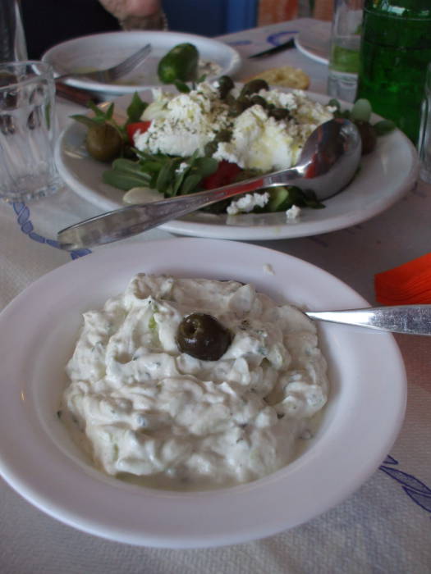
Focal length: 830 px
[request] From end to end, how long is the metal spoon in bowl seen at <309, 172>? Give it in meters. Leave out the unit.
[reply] 0.211
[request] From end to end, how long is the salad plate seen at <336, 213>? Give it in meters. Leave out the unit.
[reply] 0.227
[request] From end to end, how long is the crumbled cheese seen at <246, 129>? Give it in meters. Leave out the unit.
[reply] 0.134
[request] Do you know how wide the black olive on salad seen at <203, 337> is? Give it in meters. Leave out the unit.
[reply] 0.023
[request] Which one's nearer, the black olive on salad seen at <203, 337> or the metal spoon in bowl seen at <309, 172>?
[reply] black olive on salad
